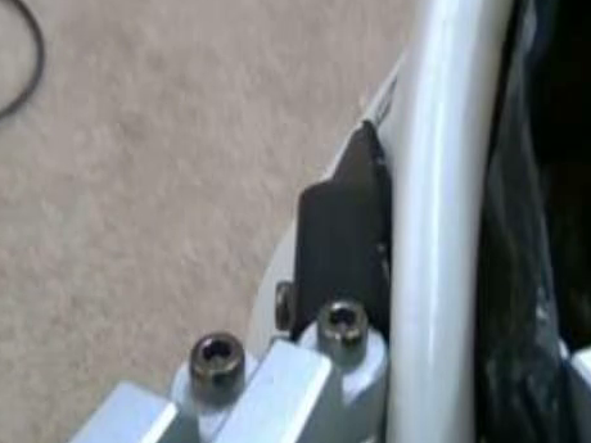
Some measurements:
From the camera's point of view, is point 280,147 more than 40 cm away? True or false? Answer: True.
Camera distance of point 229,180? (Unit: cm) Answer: 63.4 cm.
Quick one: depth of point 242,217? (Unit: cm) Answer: 61.7 cm.
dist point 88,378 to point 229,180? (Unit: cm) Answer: 19.4 cm.
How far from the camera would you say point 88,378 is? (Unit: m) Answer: 0.529 m.
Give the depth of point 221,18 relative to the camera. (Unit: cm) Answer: 72.6 cm.
